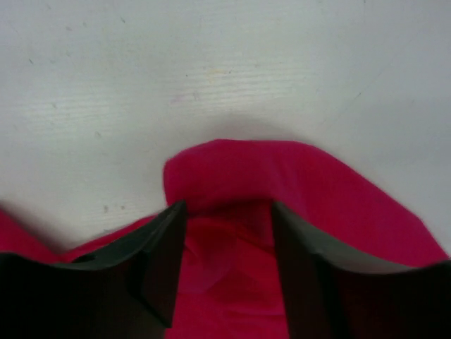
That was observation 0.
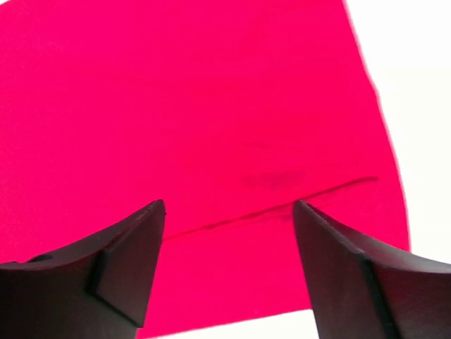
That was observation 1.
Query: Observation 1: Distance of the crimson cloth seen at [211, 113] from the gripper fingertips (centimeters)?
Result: Approximately 11.0 centimetres
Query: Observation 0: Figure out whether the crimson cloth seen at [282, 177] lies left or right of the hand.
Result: Right
